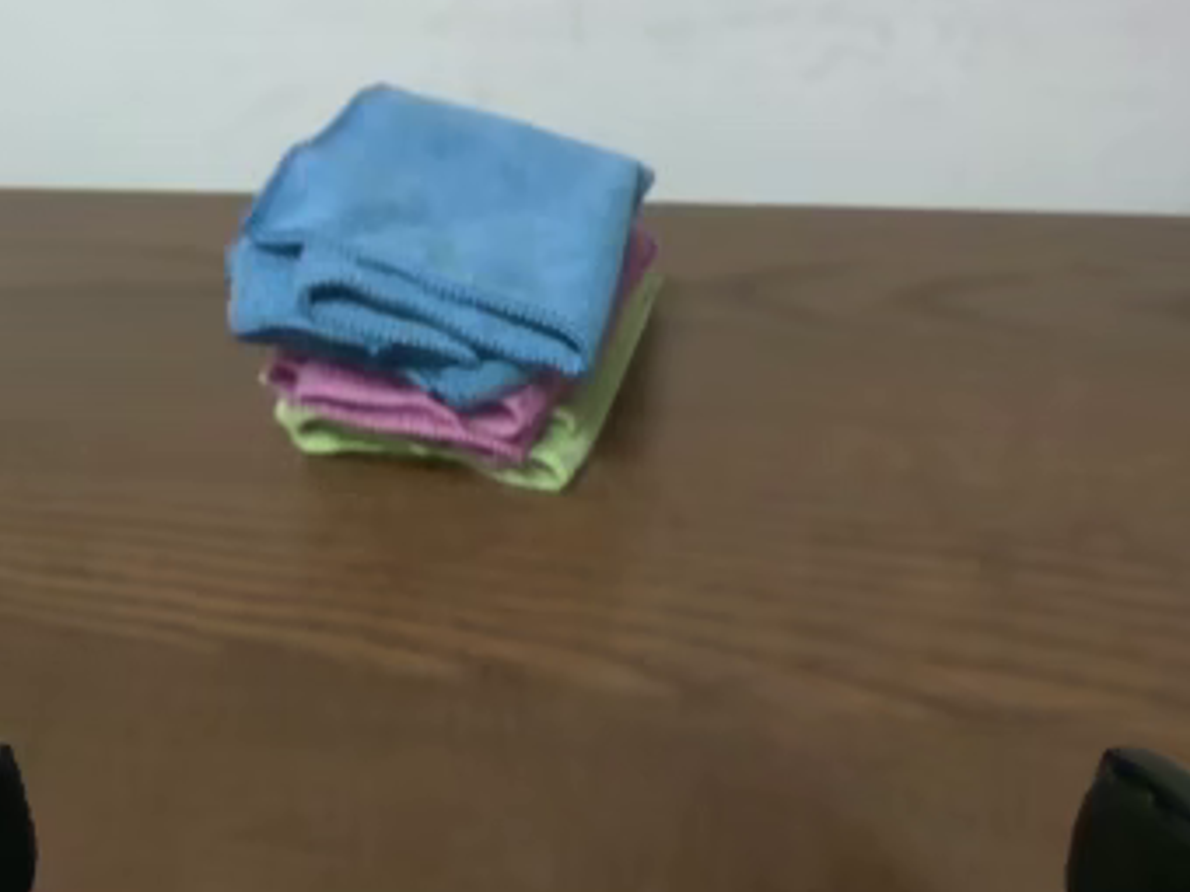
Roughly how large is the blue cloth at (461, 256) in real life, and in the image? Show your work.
Real span ~ 12.7 cm
Edges: (263, 192), (610, 304)
Apparent span = sqrt((610 - 263)**2 + (304 - 192)**2) = 365 px
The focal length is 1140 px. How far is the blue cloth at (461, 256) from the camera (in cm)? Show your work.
Depth = focal length * real span / apparent span = 1140 * 12.7 / 365 = 39.7 cm
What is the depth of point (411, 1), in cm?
64.1
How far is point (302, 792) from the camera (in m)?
0.30
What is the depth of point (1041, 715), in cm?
30.8
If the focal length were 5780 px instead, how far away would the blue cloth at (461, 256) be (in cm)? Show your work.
Depth = focal length * real span / apparent span = 5780 * 12.7 / 365 = 201.1 cm
